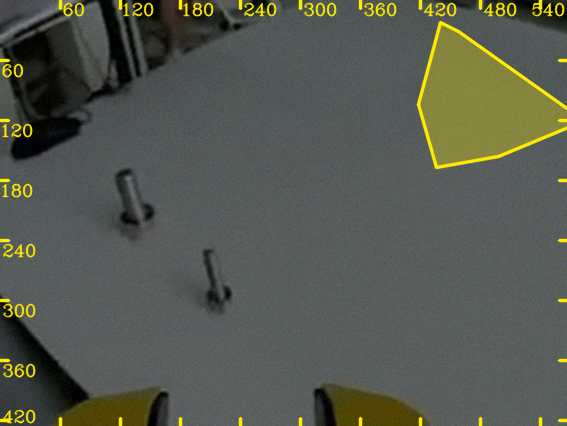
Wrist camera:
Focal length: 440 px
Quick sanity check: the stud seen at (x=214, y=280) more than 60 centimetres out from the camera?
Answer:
Nope
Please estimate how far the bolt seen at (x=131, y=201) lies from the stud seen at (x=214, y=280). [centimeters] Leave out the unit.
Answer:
12.1
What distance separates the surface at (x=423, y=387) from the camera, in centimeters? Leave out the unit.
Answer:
27.2
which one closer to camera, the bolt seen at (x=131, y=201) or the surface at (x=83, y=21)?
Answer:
bolt seen at (x=131, y=201)
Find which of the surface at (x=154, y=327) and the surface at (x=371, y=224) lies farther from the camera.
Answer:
surface at (x=371, y=224)
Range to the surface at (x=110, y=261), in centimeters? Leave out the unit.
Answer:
37.9
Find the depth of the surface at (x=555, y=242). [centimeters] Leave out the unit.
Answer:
36.3
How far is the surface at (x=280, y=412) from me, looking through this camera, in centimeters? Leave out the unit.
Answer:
26.6
